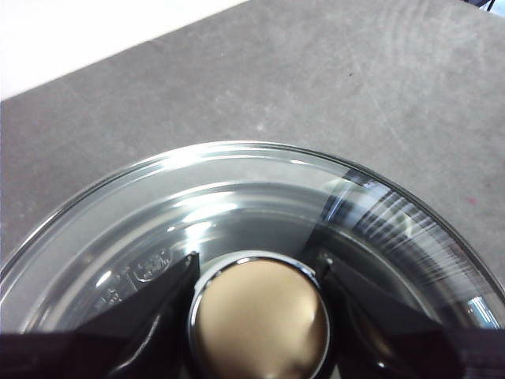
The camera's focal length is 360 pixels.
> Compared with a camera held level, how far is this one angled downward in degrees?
52 degrees.
